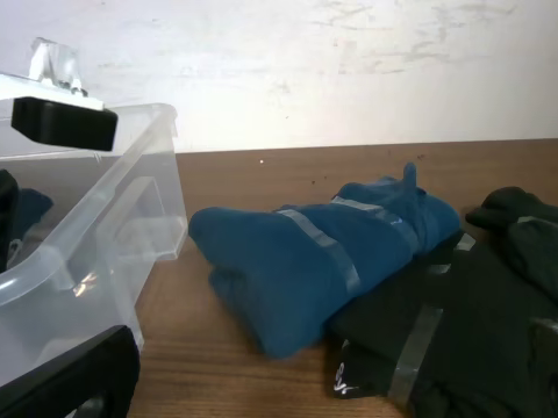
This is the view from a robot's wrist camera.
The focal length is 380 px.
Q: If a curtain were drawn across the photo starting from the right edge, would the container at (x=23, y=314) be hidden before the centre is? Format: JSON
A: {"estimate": "no"}
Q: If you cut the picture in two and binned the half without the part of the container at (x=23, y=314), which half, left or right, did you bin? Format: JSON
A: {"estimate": "right"}
